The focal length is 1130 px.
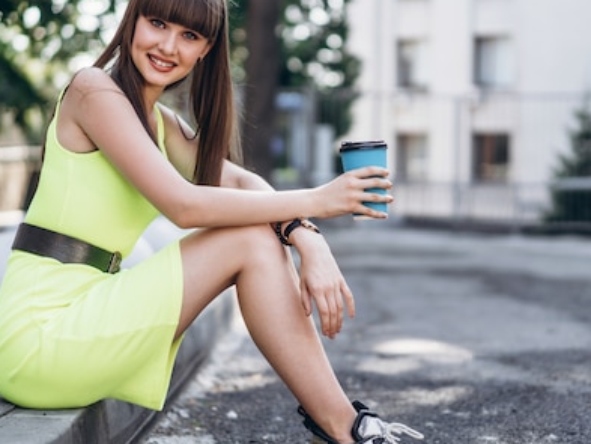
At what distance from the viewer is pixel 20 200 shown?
2427cm

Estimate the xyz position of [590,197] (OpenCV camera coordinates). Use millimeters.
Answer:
(5052, -412, 19230)

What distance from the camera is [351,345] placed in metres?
6.41

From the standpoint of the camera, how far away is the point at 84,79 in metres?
3.19

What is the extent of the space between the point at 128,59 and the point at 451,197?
1944 centimetres

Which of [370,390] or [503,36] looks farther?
[503,36]

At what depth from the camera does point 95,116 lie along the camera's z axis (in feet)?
10.3

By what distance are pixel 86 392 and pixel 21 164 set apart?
74.1ft

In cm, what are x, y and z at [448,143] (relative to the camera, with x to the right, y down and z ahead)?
(412, -210, 3014)

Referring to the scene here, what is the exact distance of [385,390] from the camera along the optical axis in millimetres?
4920

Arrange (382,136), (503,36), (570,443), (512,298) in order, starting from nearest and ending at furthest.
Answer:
1. (570,443)
2. (512,298)
3. (382,136)
4. (503,36)

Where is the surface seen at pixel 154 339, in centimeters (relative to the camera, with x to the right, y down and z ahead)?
(-38, 32, 305)

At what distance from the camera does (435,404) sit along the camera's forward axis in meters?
4.57

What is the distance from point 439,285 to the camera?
32.3 ft

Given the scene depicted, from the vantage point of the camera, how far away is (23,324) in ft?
9.92

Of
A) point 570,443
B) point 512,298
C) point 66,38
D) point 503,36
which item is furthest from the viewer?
point 503,36

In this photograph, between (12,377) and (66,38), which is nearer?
(12,377)

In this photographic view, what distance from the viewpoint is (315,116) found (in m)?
20.4

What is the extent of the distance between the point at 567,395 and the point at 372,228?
16.6m

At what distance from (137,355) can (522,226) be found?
17.2 meters

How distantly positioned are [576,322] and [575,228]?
40.5 feet

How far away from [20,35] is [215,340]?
9.18 meters

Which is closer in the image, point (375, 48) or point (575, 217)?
point (575, 217)
